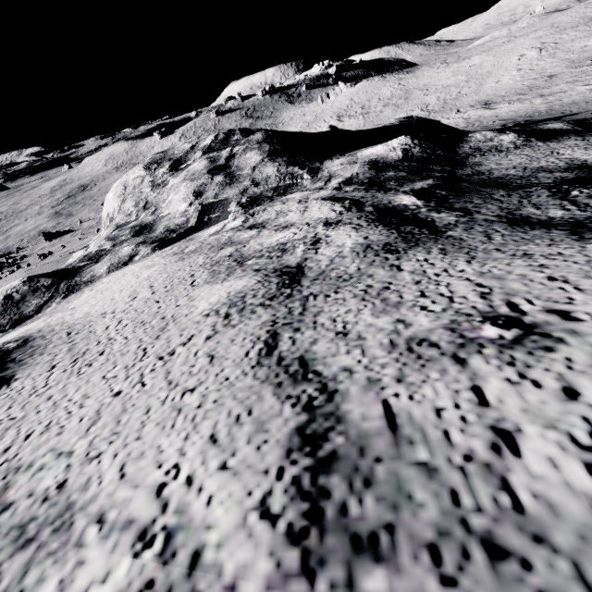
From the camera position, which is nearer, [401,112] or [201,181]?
[201,181]

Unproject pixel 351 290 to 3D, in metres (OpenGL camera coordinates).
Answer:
(0.25, 0.02, -1.34)

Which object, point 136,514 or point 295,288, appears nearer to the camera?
point 136,514

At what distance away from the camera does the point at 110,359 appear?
4.42 ft

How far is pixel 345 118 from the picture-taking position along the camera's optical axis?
5894 cm

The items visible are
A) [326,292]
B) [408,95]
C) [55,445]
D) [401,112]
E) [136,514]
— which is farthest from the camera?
[408,95]

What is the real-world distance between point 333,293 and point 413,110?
5610 cm

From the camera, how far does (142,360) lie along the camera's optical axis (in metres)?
1.27

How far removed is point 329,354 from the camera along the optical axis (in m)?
1.02

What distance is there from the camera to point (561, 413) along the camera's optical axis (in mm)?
648

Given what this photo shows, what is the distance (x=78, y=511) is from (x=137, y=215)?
5.36m

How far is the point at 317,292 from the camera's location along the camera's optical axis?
140 cm

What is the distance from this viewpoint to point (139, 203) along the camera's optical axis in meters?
5.43

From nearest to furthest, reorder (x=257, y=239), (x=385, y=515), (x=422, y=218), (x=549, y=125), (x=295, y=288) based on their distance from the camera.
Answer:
(x=385, y=515) → (x=295, y=288) → (x=422, y=218) → (x=257, y=239) → (x=549, y=125)

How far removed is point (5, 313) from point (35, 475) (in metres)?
3.33

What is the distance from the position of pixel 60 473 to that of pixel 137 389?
0.31 meters

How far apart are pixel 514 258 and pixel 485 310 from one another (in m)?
0.44

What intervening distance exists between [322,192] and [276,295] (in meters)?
1.75

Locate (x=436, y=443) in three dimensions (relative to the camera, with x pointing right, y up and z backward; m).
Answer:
(0.31, -0.33, -0.66)

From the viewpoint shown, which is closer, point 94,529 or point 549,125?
point 94,529

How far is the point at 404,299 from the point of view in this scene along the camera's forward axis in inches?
46.5

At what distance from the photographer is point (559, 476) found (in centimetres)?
55

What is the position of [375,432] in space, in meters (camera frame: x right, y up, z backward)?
(0.19, -0.33, -0.72)
